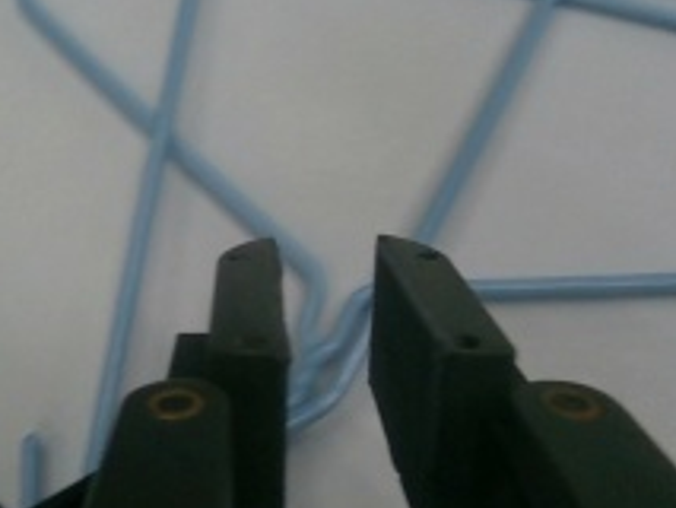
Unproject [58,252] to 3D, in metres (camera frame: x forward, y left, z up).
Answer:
(0.174, 0.073, 0.000)

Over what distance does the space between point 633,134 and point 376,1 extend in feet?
0.253

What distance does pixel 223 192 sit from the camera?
17.8cm

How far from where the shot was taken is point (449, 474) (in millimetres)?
78

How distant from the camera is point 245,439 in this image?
0.074m

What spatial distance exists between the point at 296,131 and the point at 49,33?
8.3 cm

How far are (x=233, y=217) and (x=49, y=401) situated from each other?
6.4cm

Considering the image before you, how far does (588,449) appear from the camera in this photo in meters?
0.066

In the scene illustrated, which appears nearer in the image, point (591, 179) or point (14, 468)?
point (14, 468)

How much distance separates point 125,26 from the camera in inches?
7.80

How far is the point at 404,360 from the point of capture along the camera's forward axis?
8.5 cm

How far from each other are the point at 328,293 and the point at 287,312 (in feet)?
0.036

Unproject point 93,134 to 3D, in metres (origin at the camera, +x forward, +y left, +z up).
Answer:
(0.186, 0.068, 0.033)

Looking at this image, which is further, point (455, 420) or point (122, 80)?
point (122, 80)

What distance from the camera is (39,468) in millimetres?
155

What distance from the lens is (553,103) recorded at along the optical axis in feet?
0.608

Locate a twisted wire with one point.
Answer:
[312, 363]

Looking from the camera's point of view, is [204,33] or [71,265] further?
[204,33]
